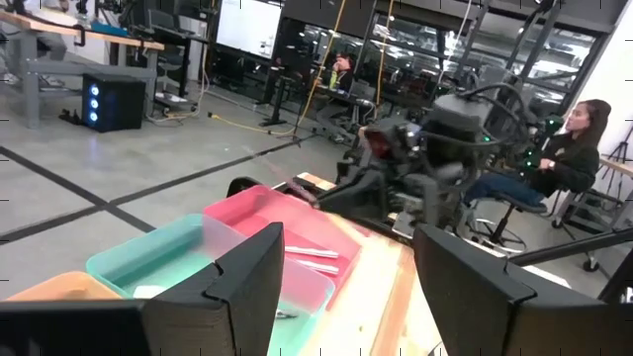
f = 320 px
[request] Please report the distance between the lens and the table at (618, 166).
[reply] Somewhere near 3.34 m.
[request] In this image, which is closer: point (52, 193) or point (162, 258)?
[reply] That would be point (162, 258).
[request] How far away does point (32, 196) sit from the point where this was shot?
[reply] I'd estimate 1.76 m.
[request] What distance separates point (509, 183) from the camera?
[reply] Roughly 2.06 m from the viewpoint.
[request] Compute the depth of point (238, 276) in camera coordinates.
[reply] 0.07 m, roughly.
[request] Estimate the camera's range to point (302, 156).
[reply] Looks like 3.66 m.
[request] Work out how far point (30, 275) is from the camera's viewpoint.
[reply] Looks like 1.31 m.
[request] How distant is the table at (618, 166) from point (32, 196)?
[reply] Best guess: 5.01 m.
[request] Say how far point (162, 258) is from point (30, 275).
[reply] Close to 1.32 m.
